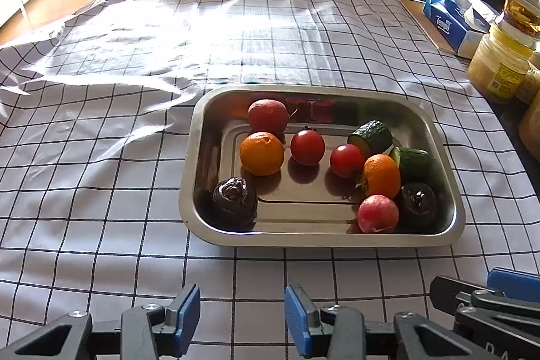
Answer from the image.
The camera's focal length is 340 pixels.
Jaw opening for the dark round fruit at (235, 199)?
Options: 3.7 centimeters | 7.8 centimeters
=> 3.7 centimeters
The dark round fruit at (235, 199) is how far from the steel tray at (308, 207)?
Options: 13.9 centimeters | 7.0 centimeters | 27.7 centimeters
=> 7.0 centimeters
Looking at this photo, what's the depth of the steel tray?
Options: 30.5 centimeters | 56.9 centimeters
=> 30.5 centimeters
